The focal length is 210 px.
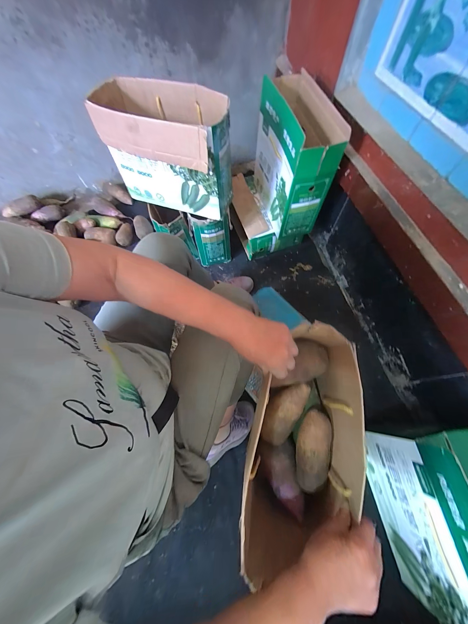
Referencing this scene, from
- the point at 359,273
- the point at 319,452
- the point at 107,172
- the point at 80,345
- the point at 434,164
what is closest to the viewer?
the point at 80,345

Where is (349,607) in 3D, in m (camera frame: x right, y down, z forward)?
(0.140, 0.357, 0.256)

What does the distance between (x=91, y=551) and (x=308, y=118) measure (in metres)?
0.997

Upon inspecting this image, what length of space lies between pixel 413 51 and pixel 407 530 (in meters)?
1.071

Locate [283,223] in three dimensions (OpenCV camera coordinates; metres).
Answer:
(0.178, -0.316, 0.757)

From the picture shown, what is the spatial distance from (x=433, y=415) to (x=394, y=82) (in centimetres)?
86.4

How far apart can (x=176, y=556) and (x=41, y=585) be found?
691 mm

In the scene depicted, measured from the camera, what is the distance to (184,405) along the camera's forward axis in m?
0.355

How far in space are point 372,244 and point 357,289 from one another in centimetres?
15.7

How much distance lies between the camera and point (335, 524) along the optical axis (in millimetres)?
302

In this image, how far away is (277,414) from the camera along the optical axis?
0.468 m

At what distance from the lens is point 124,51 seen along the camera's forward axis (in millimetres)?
692

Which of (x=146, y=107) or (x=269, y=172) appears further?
(x=269, y=172)

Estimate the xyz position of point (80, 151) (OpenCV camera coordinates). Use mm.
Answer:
(-650, -684, 899)

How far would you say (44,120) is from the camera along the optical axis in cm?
78.5

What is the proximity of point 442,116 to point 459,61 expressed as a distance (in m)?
0.077

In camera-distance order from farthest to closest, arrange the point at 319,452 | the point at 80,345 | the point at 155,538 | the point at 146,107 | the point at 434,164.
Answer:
1. the point at 146,107
2. the point at 434,164
3. the point at 319,452
4. the point at 155,538
5. the point at 80,345

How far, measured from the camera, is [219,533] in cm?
59.1

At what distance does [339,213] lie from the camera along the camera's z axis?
77.5 cm

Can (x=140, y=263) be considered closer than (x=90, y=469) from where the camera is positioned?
No

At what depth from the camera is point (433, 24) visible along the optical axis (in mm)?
411

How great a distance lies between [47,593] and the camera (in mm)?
123

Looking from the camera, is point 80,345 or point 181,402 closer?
point 80,345
